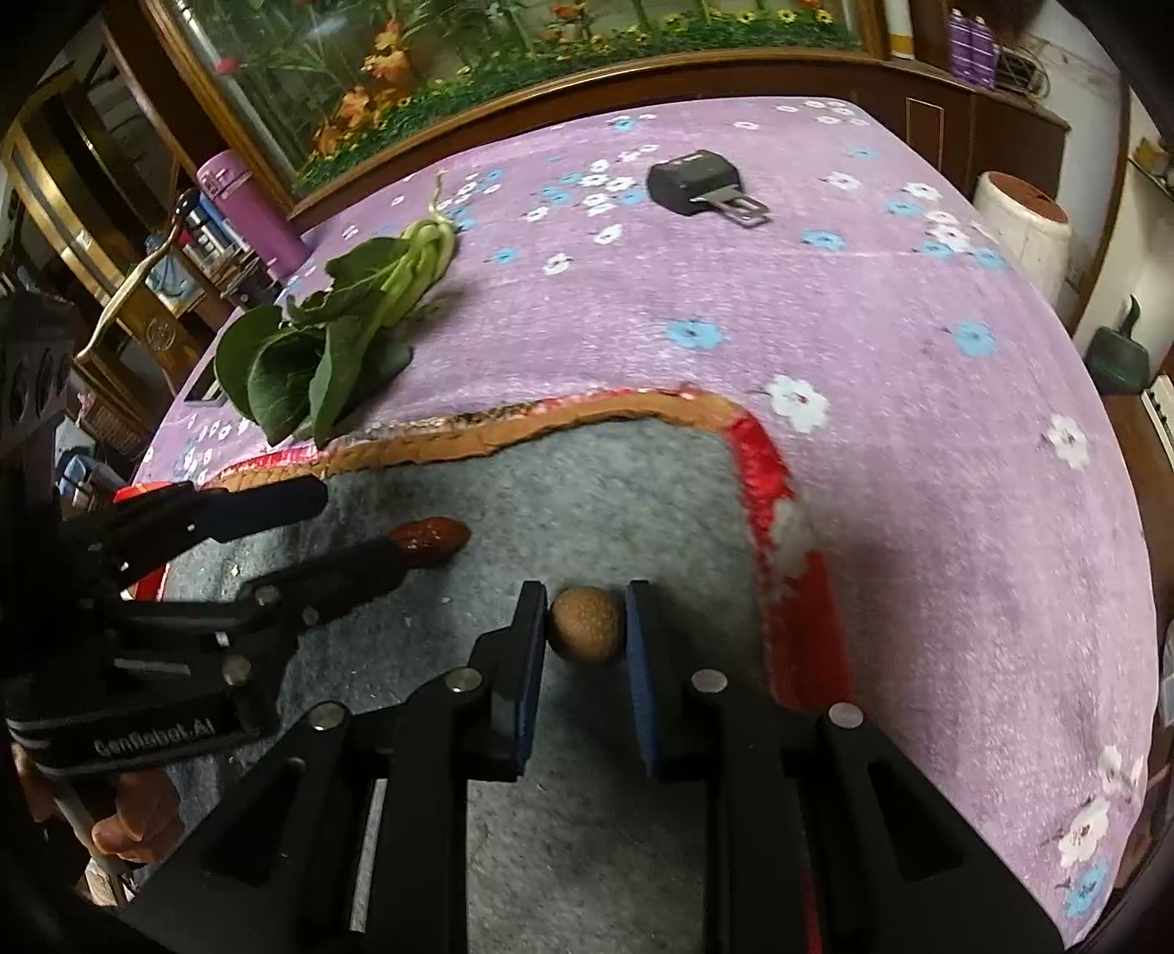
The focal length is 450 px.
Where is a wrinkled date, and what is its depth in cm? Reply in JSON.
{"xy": [430, 541], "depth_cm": 15.0}
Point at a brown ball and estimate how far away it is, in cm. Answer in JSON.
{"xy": [585, 614], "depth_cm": 10.7}
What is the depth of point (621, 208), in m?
0.259
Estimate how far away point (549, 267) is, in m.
0.243
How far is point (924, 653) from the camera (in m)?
0.094
